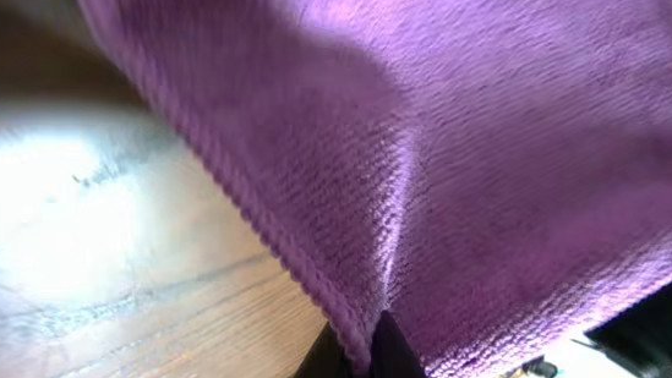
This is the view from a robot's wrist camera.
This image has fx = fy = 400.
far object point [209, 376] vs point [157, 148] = point [209, 376]
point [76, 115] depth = 8 cm
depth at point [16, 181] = 8 cm
